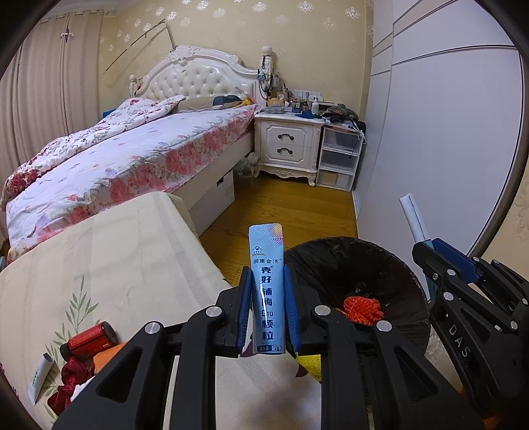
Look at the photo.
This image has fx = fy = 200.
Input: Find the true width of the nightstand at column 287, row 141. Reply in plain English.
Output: The estimated width of the nightstand at column 287, row 141 is 0.50 meters.
